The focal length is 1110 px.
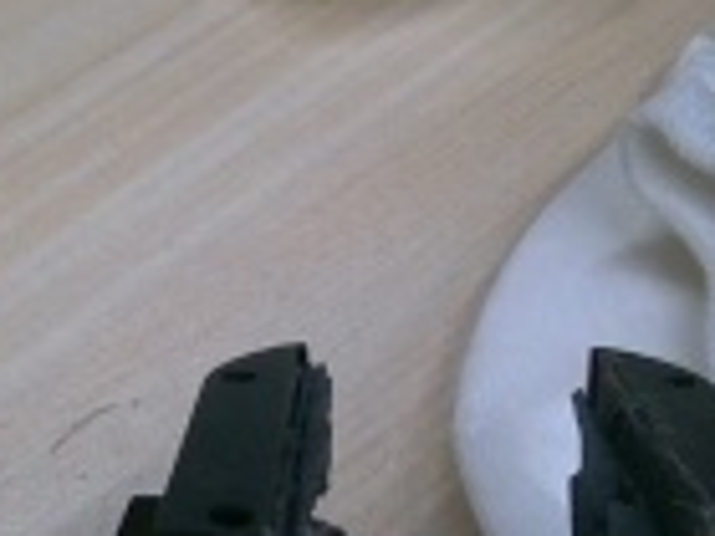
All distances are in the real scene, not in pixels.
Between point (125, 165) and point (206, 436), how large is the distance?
0.083 meters

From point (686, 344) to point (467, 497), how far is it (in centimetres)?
3.2

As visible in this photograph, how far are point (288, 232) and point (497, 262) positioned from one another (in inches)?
1.16

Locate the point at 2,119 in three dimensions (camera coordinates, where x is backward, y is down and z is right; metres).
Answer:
(-0.161, -0.021, -0.051)

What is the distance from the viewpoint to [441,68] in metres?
0.179

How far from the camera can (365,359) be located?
0.143 m

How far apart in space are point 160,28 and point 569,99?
0.065m

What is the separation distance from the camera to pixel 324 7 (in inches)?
7.27

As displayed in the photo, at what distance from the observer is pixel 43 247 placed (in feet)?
0.486

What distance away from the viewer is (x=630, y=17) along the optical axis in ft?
0.631

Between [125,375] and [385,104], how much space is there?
0.201 ft

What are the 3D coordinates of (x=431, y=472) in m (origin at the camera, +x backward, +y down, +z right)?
(-0.134, 0.025, 0.009)

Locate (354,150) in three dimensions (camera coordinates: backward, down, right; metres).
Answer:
(-0.166, -0.017, 0.000)

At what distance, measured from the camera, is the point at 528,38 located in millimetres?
186

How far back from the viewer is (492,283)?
154 mm

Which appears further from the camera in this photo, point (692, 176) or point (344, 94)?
point (344, 94)

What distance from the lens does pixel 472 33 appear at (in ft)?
0.607

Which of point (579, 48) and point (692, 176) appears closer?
point (692, 176)

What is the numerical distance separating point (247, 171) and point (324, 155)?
0.012 meters

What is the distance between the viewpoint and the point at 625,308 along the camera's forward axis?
137 millimetres
